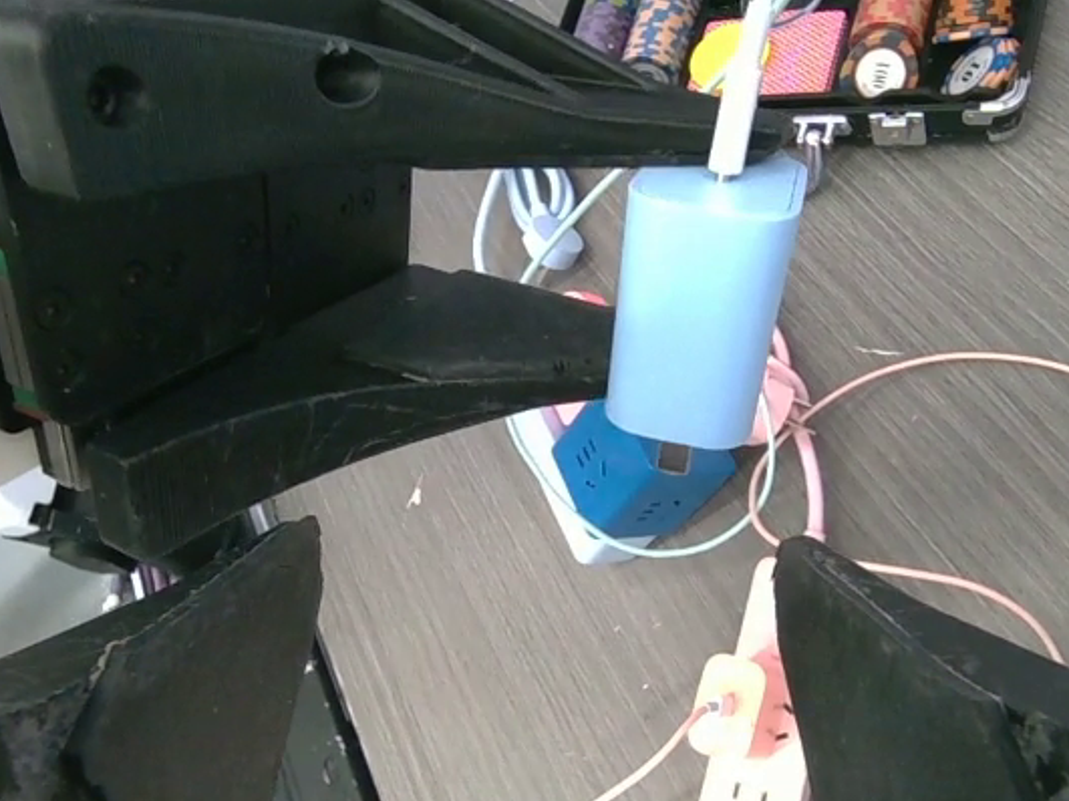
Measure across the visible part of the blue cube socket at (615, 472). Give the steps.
True size ≈ 8.1 cm
Endpoints: (555, 449), (701, 507)
Size in pixels = sqrt((701 - 555)^2 + (507 - 449)^2) = 157 px
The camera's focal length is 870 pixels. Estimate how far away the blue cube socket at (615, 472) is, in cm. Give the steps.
Depth = focal length * true size / size in pixels = 870 * 8.1 / 157 = 44.9 cm
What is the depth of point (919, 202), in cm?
47.9
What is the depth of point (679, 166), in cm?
15.1
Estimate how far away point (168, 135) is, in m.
0.116
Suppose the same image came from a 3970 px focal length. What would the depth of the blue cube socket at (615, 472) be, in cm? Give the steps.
Depth = focal length * true size / size in pixels = 3970 * 8.1 / 157 = 204.8 cm
